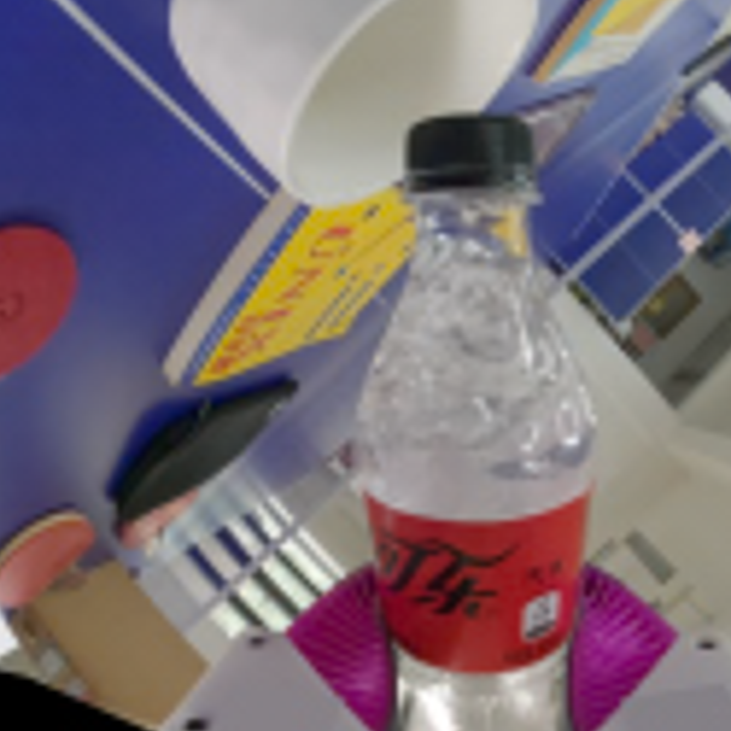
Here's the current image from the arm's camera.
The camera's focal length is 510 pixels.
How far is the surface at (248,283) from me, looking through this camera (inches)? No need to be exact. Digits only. 13
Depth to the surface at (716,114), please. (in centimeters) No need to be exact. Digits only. 537
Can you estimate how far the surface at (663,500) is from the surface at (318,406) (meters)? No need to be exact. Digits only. 5.80
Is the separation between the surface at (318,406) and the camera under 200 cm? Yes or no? Yes
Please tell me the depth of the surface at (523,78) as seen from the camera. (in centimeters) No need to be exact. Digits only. 37
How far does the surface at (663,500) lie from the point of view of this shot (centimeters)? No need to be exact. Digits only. 525
